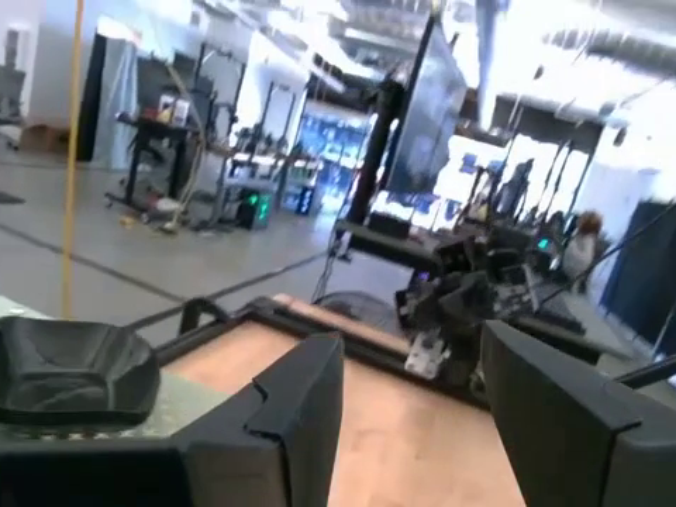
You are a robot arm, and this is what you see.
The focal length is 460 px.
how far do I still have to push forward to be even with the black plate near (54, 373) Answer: Close to 9.2 cm.
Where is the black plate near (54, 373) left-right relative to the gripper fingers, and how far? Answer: 16.3 cm to the left.
